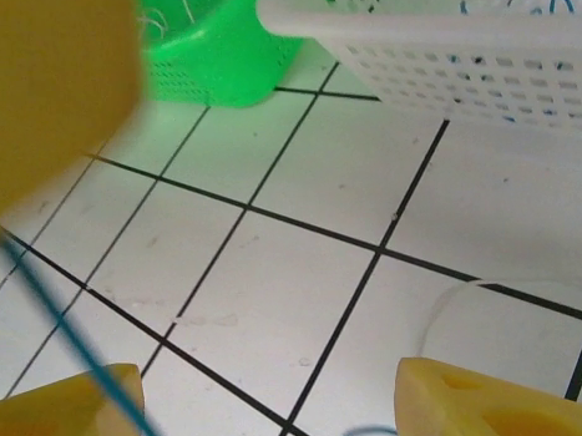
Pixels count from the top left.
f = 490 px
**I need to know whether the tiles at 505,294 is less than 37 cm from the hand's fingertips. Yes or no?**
Yes.

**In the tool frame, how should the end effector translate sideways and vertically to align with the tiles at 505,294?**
10.9 cm to the right / 6.0 cm down.

